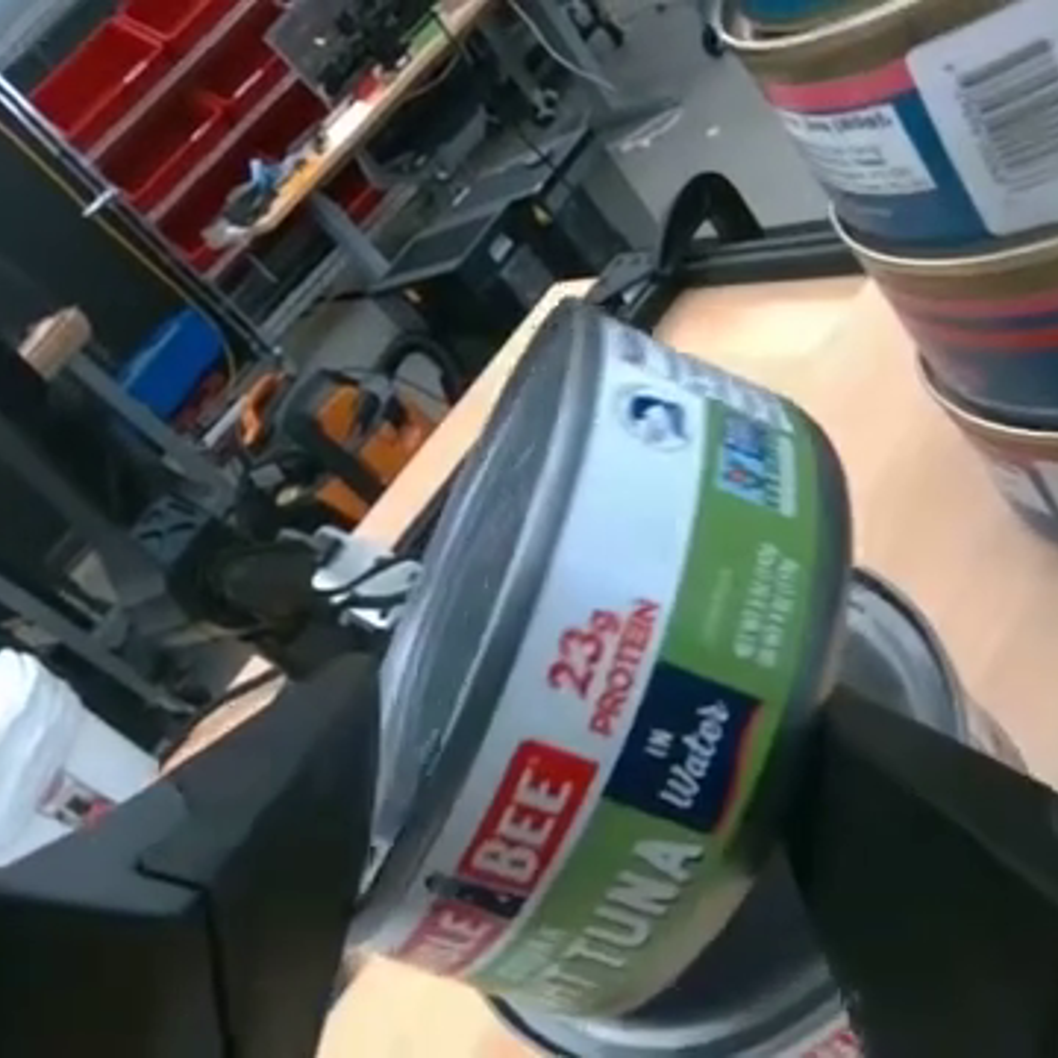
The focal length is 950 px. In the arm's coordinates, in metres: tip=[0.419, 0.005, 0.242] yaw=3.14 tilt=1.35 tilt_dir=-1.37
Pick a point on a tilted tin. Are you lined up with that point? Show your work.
Tilted tin: at (621, 677)
Spot straight below the gripper: (585, 696)
Error right in the image ≈ 0.014 m
Error up in the image ≈ -0.016 m
Image right, in the arm's axes = (cos(yaw), sin(yaw)) = (cos(3.14), sin(3.14)) = (-1.000, 0.002)
Image up, in the arm's axes = (-sin(yaw), cos(yaw)) = (-0.002, -1.000)
Move = error right * image right + error up * image up = 0.014 * (-1.000, 0.002) + (-0.016) * (-0.002, -1.000) = (-0.014, 0.016) m
Goal = tip + move = (0.419, 0.005) + (-0.014, 0.016) = (0.405, 0.021) m
Distance to move = sqrt((-0.014)^2 + 0.016^2) = 0.021 m
Lined up (within 0.02 m)? 0.021 >= 0.02, so no
